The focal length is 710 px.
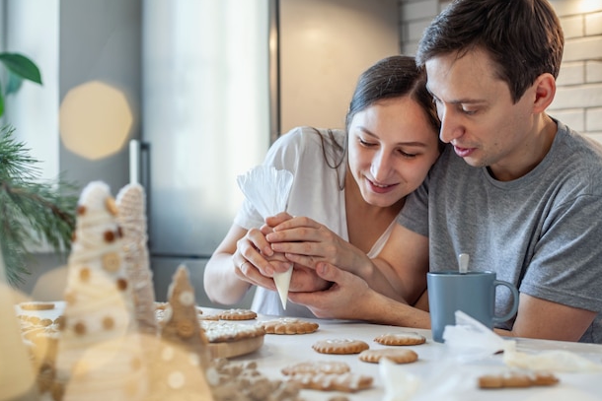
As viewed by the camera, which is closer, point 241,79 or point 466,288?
point 466,288

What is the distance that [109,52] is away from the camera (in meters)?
3.28

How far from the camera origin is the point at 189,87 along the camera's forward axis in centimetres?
315

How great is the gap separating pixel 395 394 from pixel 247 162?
2.37m

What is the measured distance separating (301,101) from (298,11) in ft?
1.21

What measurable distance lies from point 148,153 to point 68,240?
267 centimetres

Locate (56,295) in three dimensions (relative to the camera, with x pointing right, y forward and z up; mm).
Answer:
(-854, 2471, -331)

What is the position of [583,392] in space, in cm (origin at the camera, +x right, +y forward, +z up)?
(30, 75, -20)

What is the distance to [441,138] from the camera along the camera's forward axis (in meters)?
1.37

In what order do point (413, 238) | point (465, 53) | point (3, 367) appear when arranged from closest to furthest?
point (3, 367)
point (465, 53)
point (413, 238)

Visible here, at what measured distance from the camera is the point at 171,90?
3.24 meters

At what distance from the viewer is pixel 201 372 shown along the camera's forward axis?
2.15 feet

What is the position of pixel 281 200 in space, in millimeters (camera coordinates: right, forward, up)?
(-38, 1402, 0)

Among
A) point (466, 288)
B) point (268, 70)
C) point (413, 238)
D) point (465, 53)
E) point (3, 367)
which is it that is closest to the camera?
point (3, 367)

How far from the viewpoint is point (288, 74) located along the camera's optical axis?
2.86m

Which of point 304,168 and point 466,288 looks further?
point 304,168

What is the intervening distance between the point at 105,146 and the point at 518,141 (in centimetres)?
230

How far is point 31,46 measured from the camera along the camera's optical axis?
10.2ft

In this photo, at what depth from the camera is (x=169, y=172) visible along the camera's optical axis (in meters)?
3.22

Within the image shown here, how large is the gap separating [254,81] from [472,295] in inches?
79.5

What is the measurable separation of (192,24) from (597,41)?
1.70m

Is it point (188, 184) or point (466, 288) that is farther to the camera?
point (188, 184)

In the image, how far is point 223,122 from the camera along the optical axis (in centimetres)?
303
